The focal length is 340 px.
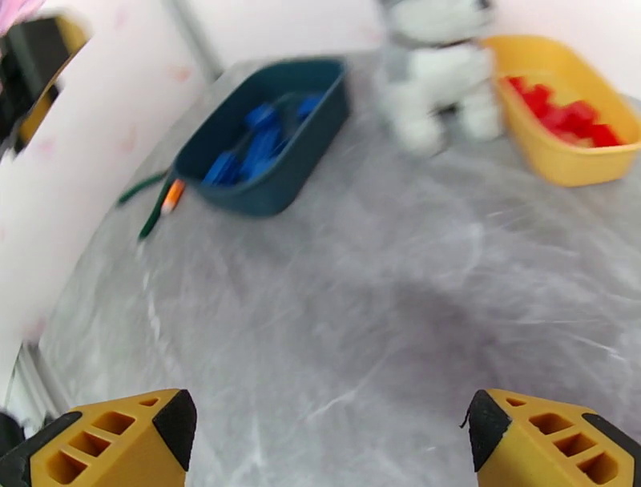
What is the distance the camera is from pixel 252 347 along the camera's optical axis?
0.283 meters

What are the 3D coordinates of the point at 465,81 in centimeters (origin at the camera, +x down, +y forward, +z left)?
(-15.8, 27.6, -13.2)

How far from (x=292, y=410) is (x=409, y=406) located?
0.091 meters

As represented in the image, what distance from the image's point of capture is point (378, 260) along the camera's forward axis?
11.55 inches

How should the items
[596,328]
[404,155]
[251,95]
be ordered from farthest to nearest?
[251,95] > [404,155] > [596,328]

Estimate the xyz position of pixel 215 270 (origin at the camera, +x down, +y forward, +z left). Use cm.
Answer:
(2.6, 34.3, 11.9)

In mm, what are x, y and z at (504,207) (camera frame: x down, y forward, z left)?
(-36, 283, -164)

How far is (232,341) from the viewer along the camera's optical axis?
0.292m

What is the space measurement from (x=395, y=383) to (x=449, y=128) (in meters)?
0.281

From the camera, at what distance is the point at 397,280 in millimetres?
279

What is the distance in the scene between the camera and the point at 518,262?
251 millimetres

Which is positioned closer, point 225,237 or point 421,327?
point 421,327

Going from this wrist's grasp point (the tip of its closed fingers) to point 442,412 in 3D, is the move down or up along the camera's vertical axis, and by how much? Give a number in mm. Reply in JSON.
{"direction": "down", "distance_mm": 71}

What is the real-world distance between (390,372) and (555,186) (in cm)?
24.1

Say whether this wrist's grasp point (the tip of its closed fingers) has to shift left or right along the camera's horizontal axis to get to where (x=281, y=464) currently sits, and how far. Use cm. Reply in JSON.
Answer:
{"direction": "left", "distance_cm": 3.9}

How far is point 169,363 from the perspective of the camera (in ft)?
0.974

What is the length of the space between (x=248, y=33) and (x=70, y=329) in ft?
2.065

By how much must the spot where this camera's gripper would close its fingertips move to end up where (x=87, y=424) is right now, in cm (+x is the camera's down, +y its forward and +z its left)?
(-0.4, -3.3, 6.2)

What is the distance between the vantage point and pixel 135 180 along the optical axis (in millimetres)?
512

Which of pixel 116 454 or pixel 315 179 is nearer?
pixel 116 454

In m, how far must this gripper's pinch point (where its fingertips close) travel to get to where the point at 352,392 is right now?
0.163

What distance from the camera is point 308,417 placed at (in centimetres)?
23.7

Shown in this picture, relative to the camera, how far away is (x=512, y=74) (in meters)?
0.372

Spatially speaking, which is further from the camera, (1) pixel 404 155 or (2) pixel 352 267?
(1) pixel 404 155

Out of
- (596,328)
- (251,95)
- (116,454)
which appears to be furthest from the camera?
(251,95)

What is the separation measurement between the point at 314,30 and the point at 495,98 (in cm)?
37.5

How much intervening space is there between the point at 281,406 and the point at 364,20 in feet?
1.812
